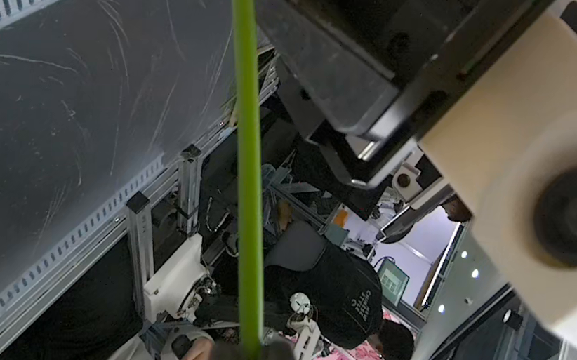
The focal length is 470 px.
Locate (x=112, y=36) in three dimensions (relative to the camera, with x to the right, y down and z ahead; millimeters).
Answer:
(-192, -147, 481)

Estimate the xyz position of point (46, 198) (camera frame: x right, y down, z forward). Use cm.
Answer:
(-28.5, 1.8, 54.2)

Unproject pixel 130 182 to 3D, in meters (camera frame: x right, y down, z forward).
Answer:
(-0.237, 0.000, 0.693)

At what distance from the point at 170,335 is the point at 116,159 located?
485 millimetres

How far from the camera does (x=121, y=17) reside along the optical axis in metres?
0.477

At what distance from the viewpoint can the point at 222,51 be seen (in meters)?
0.716

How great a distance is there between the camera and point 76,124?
51.3 centimetres

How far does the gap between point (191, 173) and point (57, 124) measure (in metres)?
0.345

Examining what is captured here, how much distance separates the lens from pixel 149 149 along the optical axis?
0.687 meters

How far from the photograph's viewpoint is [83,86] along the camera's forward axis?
48.8 centimetres

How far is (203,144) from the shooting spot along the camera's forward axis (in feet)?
2.778

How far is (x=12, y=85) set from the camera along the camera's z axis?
1.339ft

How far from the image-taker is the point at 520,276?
0.114 meters

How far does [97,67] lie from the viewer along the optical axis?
1.606 feet
